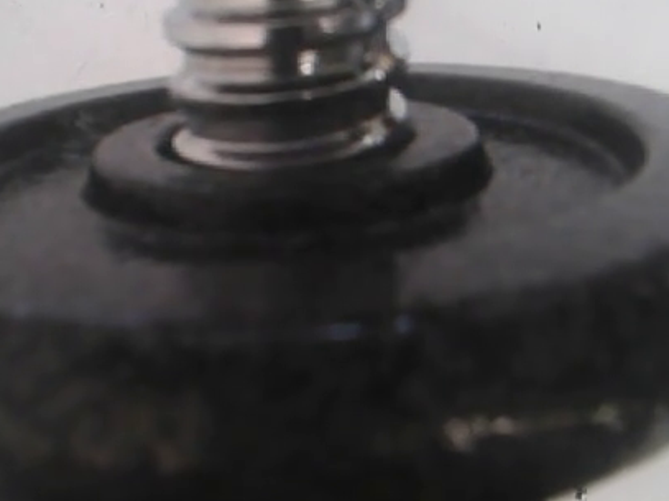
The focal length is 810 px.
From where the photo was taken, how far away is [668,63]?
9.76 inches

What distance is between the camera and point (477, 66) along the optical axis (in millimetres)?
216

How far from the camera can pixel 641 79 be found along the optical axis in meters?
0.244

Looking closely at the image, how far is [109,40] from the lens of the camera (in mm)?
169

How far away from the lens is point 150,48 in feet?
0.569

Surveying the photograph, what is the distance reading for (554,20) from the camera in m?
0.231

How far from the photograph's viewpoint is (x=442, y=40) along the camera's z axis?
216 millimetres
